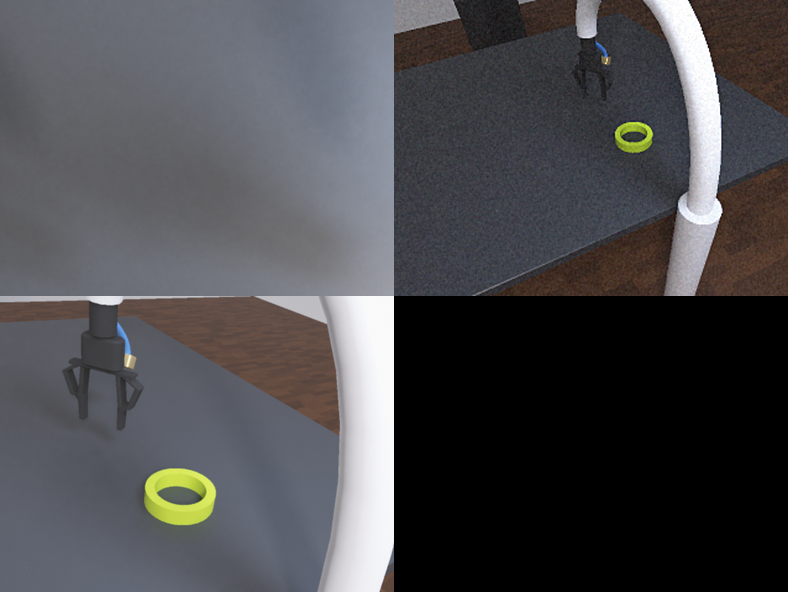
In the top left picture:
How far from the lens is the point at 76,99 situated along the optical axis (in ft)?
0.376

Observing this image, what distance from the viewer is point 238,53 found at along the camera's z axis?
0.105 meters

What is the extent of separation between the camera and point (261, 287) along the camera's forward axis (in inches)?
5.04

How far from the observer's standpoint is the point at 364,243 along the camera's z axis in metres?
0.119

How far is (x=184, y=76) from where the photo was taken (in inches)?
4.29

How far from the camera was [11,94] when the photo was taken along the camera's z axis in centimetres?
11.6

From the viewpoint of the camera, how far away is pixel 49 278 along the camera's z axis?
0.444 feet

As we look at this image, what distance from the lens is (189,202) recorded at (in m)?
0.121

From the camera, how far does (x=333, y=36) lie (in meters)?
0.101
